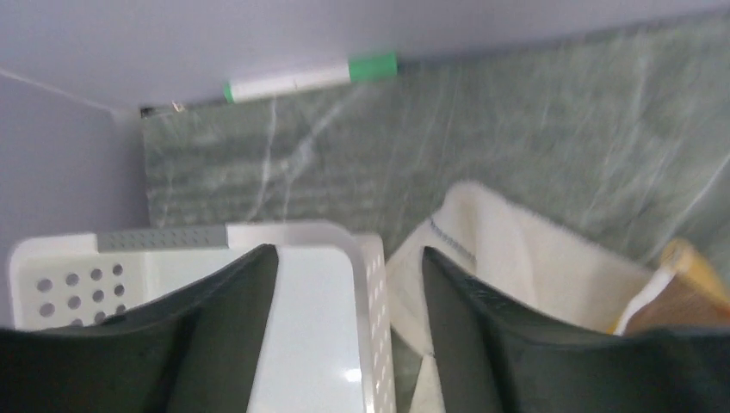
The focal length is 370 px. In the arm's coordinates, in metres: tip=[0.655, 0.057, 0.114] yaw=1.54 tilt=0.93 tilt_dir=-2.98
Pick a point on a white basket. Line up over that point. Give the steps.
White basket: pixel (366, 258)
Where the gripper would land: (358, 249)
Error right in the image: about 0.001 m
Error up in the image: about -0.005 m
Image right, in the arm's axes = (cos(yaw), sin(yaw)) = (cos(1.54), sin(1.54)) = (0.031, 1.000)
Image up, in the arm's axes = (-sin(yaw), cos(yaw)) = (-1.000, 0.031)
Move = error right * image right + error up * image up = 0.001 * (0.031, 1.000) + (-0.005) * (-1.000, 0.031) = (0.005, 0.001) m
Goal = tip + move = (0.655, 0.057) + (0.005, 0.001) = (0.660, 0.058) m
Length of the move = sqrt(0.005^2 + 0.001^2) = 0.005 m
Lined up before moving (within 0.02 m)? 0.005 < 0.02, so yes
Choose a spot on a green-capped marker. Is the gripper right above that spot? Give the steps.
Green-capped marker: pixel (310, 77)
Where the gripper would land: (358, 249)
Error right in the image: about -0.054 m
Error up in the image: about 0.106 m
Image right, in the arm's axes = (cos(yaw), sin(yaw)) = (cos(1.54), sin(1.54)) = (0.031, 1.000)
Image up, in the arm's axes = (-sin(yaw), cos(yaw)) = (-1.000, 0.031)
Move = error right * image right + error up * image up = -0.054 * (0.031, 1.000) + 0.106 * (-1.000, 0.031) = (-0.108, -0.051) m
Goal = tip + move = (0.655, 0.057) + (-0.108, -0.051) = (0.547, 0.006) m
Length of the move = sqrt((-0.108)^2 + (-0.051)^2) = 0.119 m
Lined up (within 0.02 m)? 0.119 >= 0.02, so no
